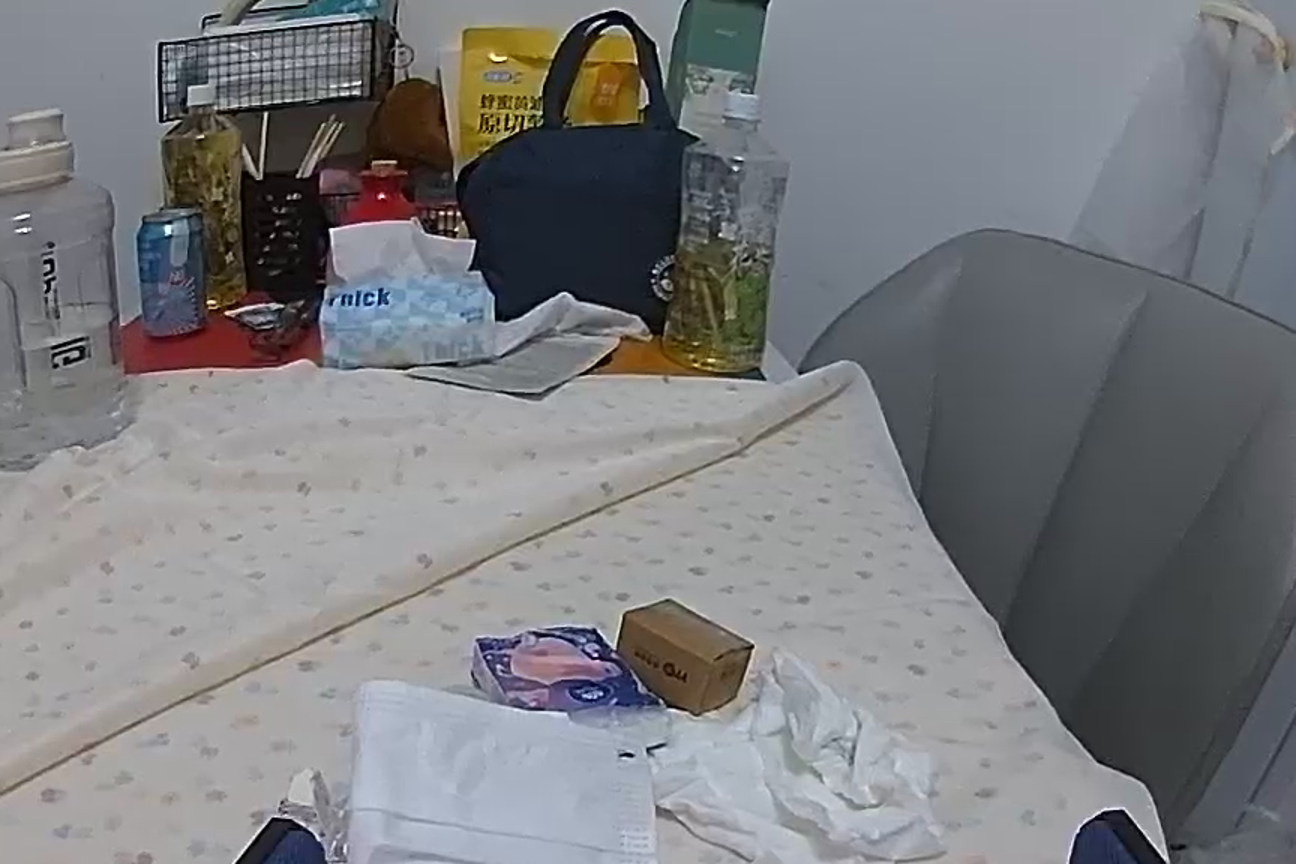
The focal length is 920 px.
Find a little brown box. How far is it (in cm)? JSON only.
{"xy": [687, 657], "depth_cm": 35.8}
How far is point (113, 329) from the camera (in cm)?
51.8
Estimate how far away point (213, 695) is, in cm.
34.0
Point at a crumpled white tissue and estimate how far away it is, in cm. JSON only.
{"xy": [830, 777], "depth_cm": 31.9}
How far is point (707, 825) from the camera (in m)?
0.310
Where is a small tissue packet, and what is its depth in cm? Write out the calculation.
Pixel: (560, 672)
Edges: (471, 670), (632, 670)
Apparent size = 632 − 471 = 161 px
True size ≈ 6.3 cm
Distance = focal length × true size / apparent size = 920 × 6.3 / 161 = 36.0 cm
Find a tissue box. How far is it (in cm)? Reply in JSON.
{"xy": [402, 312], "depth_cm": 66.4}
